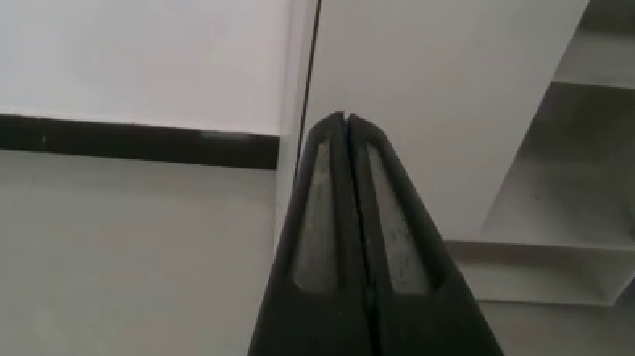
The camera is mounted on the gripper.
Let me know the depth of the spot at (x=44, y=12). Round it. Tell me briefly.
Around 0.73 metres.
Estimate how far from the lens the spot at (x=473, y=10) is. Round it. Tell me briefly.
That's 0.49 metres.
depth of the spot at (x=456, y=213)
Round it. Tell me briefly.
0.67 metres, roughly.
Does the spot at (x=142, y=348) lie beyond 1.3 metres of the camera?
No.
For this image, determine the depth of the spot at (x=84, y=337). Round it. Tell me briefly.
The camera is 0.67 metres from the spot at (x=84, y=337).
